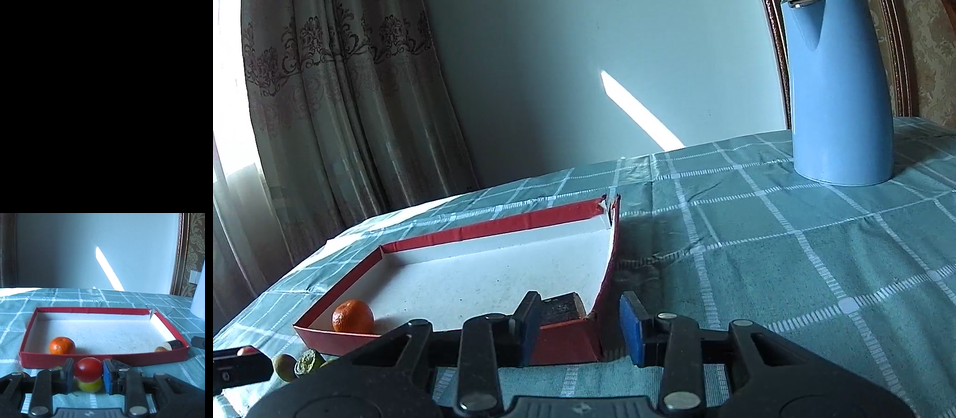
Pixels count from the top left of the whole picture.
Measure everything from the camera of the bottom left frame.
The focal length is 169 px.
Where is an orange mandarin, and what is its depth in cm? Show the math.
Pixel: (62, 345)
Opposite edges: (48, 345), (74, 345)
Apparent size = 74 - 48 = 26 px
True size ≈ 4.5 cm
Distance from the camera = focal length * true size / apparent size = 169 * 4.5 / 26 = 29.2 cm
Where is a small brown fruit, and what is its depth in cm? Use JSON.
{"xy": [160, 349], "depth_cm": 29.8}
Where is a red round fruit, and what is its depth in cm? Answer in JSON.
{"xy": [88, 369], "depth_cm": 13.8}
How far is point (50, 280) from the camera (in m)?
1.29
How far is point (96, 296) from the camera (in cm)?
63.7
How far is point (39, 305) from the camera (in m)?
0.51
